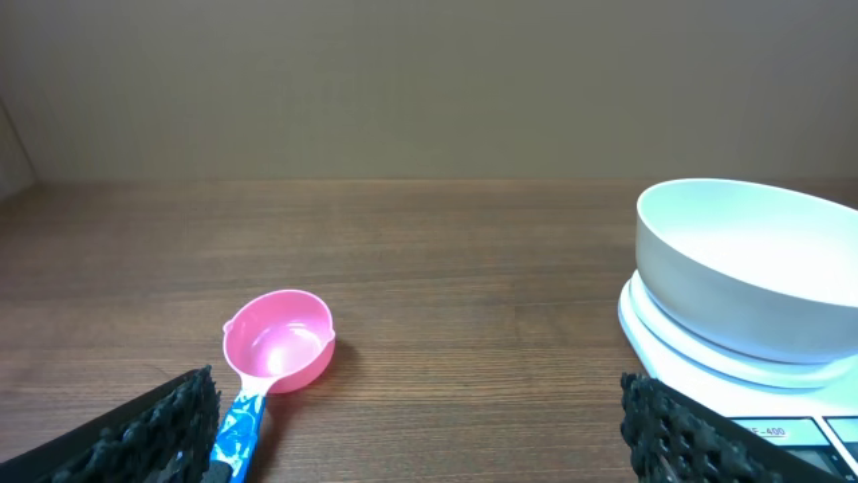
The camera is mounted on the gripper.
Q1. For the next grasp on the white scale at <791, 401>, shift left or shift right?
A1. Right

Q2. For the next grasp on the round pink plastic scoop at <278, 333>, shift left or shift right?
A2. Left

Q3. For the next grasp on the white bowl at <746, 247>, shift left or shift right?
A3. Right

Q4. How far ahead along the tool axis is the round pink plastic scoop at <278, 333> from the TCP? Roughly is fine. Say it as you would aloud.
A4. Twenty centimetres

